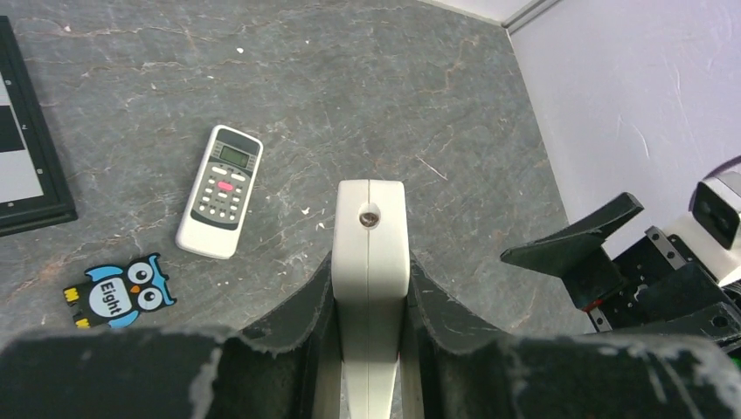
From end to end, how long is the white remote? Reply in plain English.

13.3 cm.

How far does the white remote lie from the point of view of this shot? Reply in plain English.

I'd say 35.2 cm.

